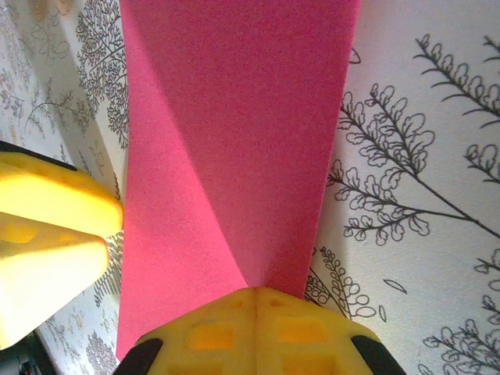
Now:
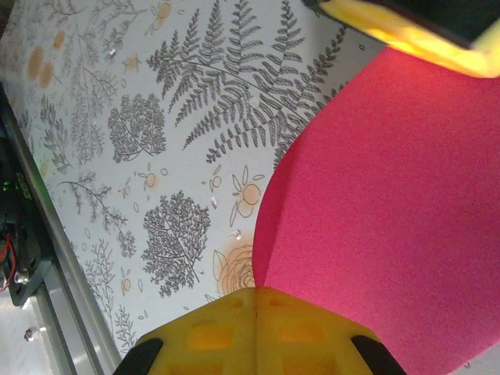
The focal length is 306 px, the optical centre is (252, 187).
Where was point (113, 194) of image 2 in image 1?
[66, 332]
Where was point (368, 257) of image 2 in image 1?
out of view
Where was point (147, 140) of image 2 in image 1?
hidden
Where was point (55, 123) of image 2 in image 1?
hidden
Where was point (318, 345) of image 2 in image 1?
on the gripper
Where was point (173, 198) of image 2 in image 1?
[92, 337]
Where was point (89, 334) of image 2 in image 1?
out of view
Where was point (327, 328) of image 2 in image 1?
on the gripper
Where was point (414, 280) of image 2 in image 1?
out of view
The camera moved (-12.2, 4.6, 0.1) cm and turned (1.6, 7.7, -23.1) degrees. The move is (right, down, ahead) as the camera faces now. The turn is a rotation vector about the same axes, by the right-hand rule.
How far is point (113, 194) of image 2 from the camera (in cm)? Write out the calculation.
Same point in image 1: (66, 332)
Lens distortion: small
With the camera's turn undone = (66, 332) rotated by (-1.6, -7.7, 23.1) degrees = (-49, 255)
Shift in x = -49 - 113 = -162 px
Pixels from centre = -49 - 252 = -301 px
Depth = (focal length · move right - pixels from centre · move ahead) / shift = (306 · (-12.2) - (-301) · 0.1) / (-162) = (-3733.2 - (-30.1)) / (-162) = -3703.1 / (-162) = 22.9 cm
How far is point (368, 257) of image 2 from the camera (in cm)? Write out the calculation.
Same point in image 1: out of view, so can't triangulate
Estimated depth ≈ 11.7 cm
